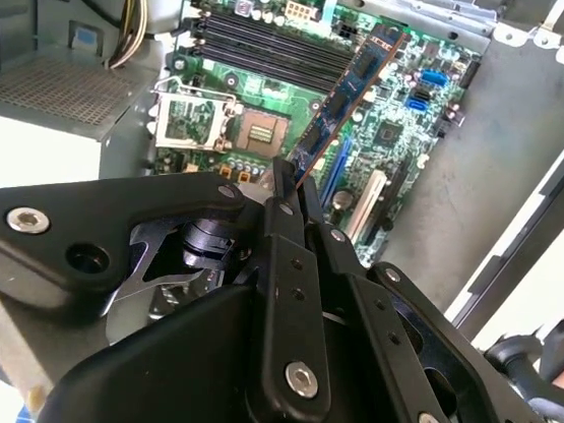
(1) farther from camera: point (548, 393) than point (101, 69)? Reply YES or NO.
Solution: YES
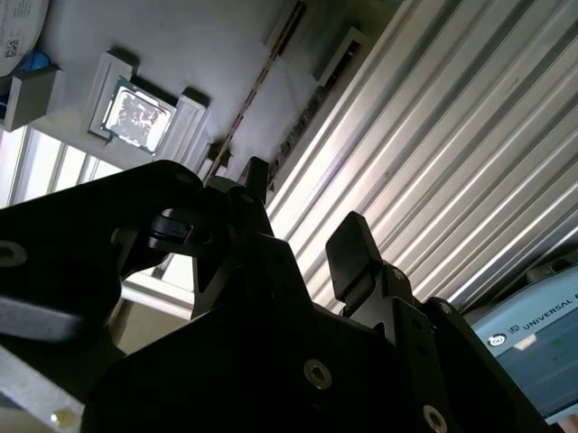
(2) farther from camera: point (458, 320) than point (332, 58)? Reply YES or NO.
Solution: NO
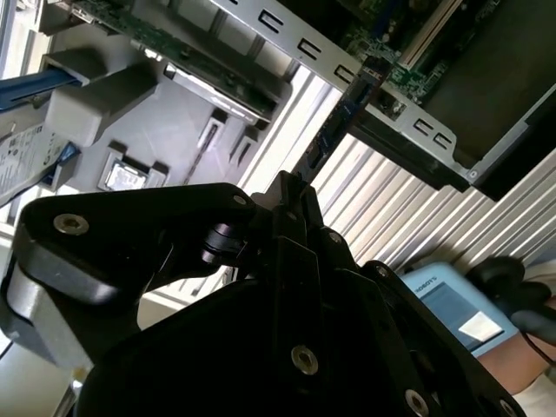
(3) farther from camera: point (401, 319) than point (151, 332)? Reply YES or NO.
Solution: YES
